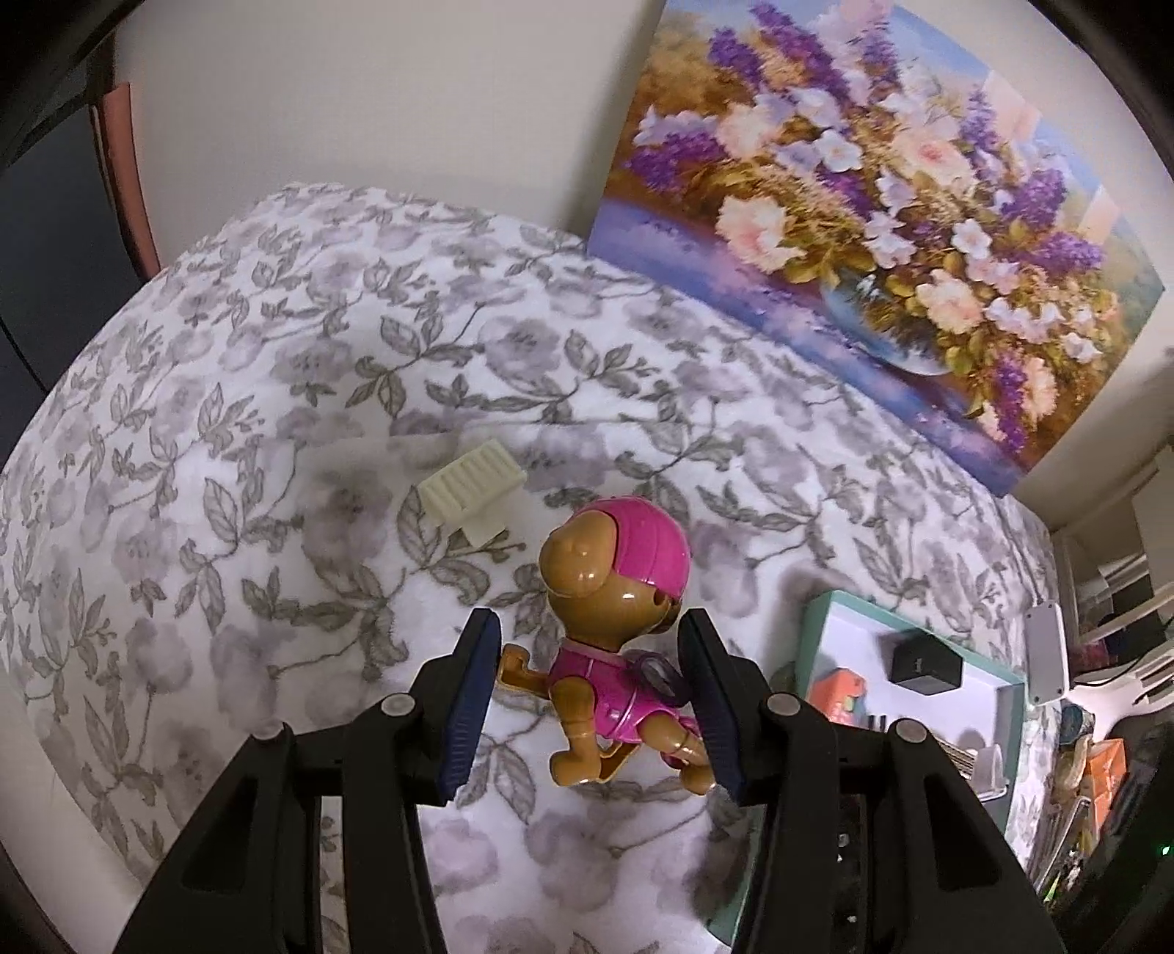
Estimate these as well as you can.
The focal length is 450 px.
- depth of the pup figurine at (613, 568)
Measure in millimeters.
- 99 mm.
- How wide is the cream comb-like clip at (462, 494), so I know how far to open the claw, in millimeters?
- Around 51 mm across.
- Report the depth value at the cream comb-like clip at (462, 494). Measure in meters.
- It's about 0.219 m away.
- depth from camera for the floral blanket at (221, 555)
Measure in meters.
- The floral blanket at (221, 555) sits about 0.213 m away.
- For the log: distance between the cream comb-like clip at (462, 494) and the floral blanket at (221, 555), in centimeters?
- About 17.0 cm.
